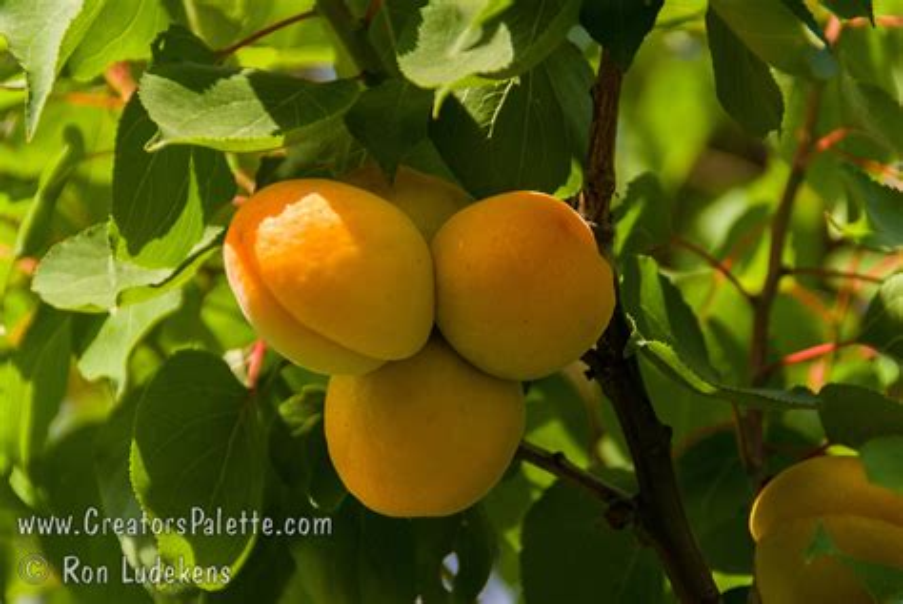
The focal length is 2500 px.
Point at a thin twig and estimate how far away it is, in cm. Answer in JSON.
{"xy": [581, 481], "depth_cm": 67.9}
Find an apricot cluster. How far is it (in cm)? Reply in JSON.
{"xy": [387, 315], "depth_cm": 57.3}
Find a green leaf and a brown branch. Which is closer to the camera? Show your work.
Green leaf: at (199, 458), depth: about 66.3 cm
Brown branch: at (772, 282), depth: about 75.8 cm
Depths: 66.3 < 75.8
Closer: green leaf
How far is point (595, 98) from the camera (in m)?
0.641
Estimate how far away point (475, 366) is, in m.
0.601
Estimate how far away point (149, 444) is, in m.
0.656
